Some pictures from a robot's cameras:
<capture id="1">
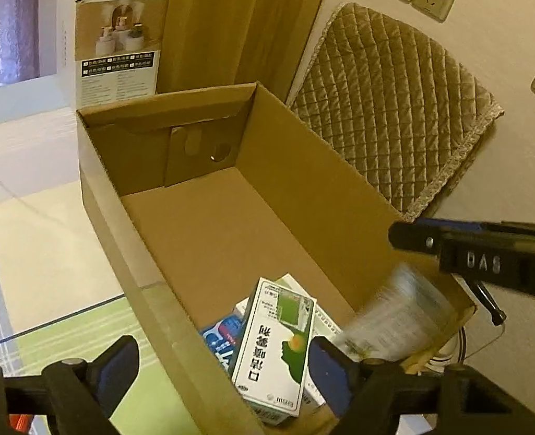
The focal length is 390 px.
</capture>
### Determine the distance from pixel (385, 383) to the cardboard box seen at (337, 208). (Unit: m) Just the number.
0.317

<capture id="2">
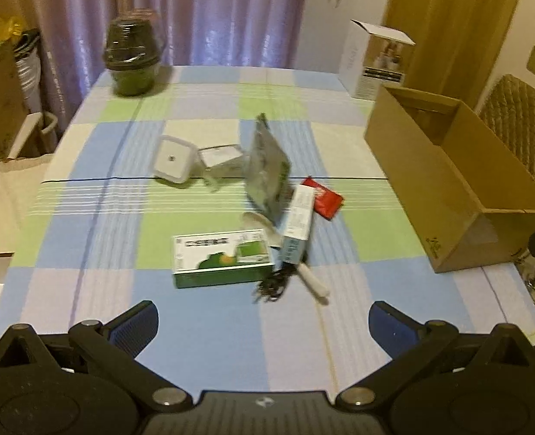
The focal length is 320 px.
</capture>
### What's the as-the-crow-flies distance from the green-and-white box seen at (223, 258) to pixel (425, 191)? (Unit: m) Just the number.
0.312

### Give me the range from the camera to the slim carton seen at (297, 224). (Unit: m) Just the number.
0.379

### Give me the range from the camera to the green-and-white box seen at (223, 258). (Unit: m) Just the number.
0.363

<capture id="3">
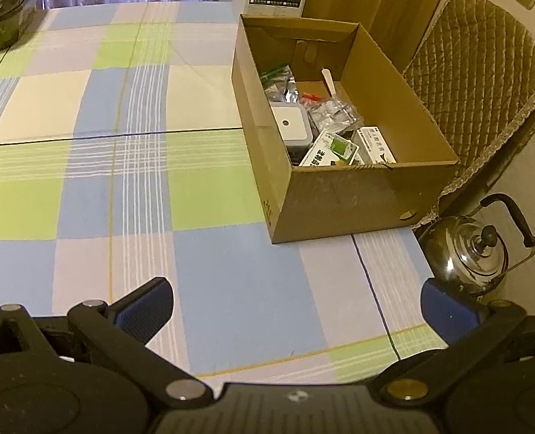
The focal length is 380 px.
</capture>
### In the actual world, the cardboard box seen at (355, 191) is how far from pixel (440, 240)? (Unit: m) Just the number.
0.442

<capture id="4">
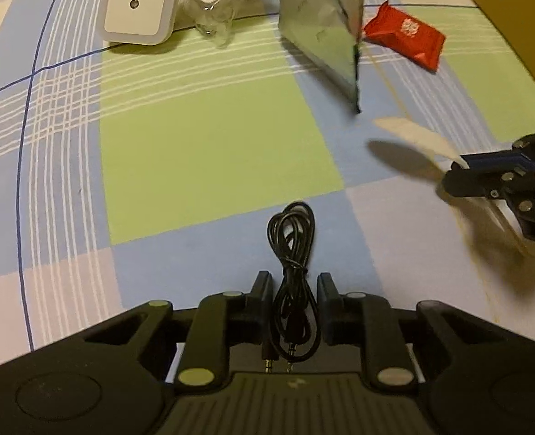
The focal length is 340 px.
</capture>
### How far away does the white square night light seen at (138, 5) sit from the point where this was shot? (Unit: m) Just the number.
0.211

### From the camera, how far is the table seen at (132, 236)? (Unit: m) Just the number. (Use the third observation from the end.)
0.406

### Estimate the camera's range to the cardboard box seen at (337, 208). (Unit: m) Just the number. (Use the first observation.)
0.398

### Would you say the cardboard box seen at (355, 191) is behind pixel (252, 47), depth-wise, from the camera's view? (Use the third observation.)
No.

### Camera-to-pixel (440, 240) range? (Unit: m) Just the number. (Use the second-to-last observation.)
0.743

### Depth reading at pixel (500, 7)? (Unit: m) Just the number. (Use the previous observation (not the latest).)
0.686

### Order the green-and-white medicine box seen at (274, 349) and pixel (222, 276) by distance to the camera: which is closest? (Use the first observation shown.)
green-and-white medicine box seen at (274, 349)

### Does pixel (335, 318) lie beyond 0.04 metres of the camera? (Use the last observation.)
Yes.

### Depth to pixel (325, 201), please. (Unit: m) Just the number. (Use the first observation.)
0.409

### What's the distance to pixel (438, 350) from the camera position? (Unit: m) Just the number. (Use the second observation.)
0.075

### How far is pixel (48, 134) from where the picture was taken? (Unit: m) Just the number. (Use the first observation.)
0.475

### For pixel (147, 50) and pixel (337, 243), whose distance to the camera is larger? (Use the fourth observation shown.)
pixel (147, 50)

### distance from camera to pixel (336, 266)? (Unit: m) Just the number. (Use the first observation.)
0.423

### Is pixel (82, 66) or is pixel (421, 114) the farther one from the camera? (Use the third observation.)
pixel (82, 66)

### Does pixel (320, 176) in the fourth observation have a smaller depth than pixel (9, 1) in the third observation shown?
Yes.

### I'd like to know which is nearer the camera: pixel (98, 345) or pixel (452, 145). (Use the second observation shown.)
pixel (98, 345)

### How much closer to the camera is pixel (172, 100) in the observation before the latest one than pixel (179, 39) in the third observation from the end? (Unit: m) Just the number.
0.869

